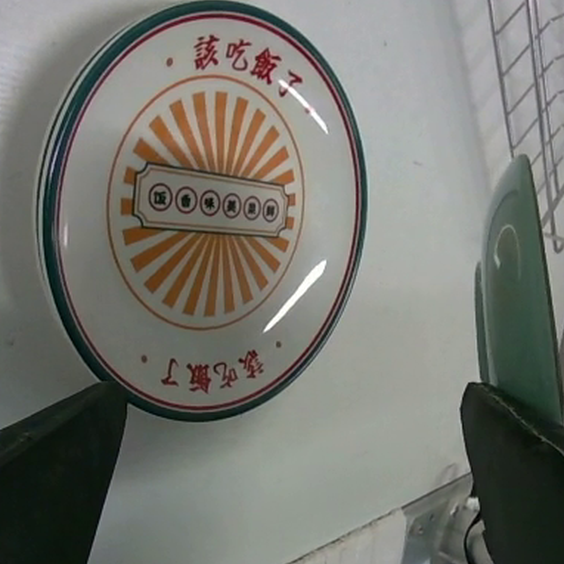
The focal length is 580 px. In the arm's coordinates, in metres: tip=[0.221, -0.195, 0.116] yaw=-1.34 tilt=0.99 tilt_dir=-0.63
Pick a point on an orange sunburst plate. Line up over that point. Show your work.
Orange sunburst plate: pixel (205, 205)
Where the gripper would land: (85, 321)
Error right in the picture ≈ 0.064 m
Error up in the picture ≈ 0.037 m
Picture right, in the arm's axes = (cos(yaw), sin(yaw)) = (cos(-1.34), sin(-1.34)) = (0.229, -0.973)
Picture up, in the arm's axes = (-sin(yaw), cos(yaw)) = (0.973, 0.229)
Move = error right × picture right + error up × picture up = 0.064 × (0.229, -0.973) + 0.037 × (0.973, 0.229) = (0.051, -0.054) m
Goal = tip + move = (0.221, -0.195) + (0.051, -0.054) = (0.272, -0.249) m
Distance to move = √(0.051² + (-0.054)²) = 0.074 m
Lined up before moving (within 0.02 m)? 0.074 ≥ 0.02, so no
